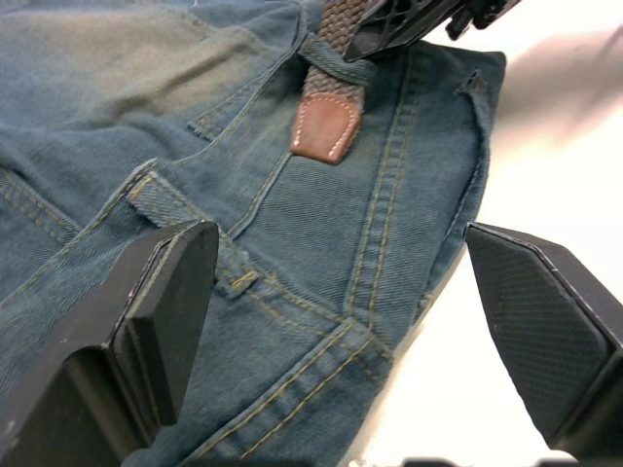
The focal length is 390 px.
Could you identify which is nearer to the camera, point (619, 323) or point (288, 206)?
point (619, 323)

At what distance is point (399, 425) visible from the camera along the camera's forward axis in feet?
0.492

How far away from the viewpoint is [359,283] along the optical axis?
16.5cm

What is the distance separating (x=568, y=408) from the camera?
0.214ft

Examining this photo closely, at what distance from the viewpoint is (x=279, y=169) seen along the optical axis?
0.676 ft

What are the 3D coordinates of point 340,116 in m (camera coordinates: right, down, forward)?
(0.016, -0.066, 0.216)

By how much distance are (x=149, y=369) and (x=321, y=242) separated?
122mm

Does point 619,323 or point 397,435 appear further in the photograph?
point 397,435

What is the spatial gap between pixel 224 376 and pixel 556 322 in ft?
0.345

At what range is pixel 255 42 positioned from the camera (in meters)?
0.279

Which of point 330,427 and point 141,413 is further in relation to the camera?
point 330,427

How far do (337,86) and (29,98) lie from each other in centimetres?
20.8

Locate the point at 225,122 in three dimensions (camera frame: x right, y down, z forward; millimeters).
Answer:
(-52, -67, 231)

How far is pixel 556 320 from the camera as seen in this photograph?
0.068 m

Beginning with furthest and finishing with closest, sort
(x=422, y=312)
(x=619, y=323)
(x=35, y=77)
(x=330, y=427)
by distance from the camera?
(x=35, y=77)
(x=422, y=312)
(x=330, y=427)
(x=619, y=323)

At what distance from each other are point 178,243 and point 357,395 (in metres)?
0.090

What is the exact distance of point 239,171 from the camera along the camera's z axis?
0.206 meters

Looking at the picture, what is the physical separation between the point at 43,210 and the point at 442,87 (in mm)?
232

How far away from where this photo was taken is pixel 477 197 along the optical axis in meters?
0.196

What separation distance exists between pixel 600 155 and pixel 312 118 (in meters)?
0.184

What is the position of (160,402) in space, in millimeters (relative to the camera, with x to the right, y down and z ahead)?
(-26, 30, 66)

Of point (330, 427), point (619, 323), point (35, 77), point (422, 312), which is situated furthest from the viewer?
point (35, 77)

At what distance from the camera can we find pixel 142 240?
7.8cm
